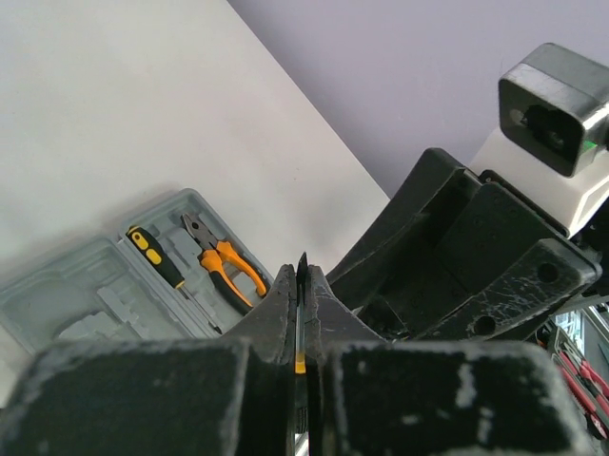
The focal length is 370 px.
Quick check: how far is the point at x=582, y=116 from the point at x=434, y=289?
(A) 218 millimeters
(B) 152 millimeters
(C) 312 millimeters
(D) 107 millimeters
D
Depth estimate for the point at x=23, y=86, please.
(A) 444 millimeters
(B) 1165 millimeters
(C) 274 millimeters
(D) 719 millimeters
A
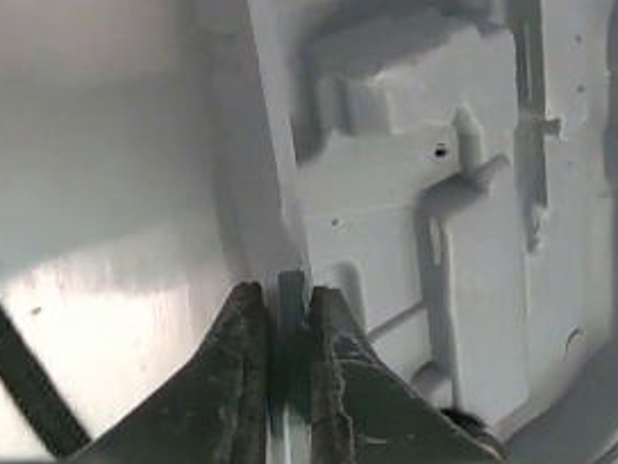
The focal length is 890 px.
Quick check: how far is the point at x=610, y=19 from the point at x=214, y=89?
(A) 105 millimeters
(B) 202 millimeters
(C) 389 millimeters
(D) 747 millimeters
A
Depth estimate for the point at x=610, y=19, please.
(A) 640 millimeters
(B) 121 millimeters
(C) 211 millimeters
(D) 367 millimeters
C
